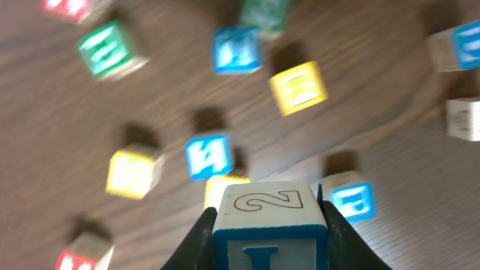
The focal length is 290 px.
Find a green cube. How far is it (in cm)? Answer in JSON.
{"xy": [267, 4], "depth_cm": 20.0}
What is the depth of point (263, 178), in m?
0.249
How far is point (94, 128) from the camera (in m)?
0.242
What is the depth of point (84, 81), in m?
0.237
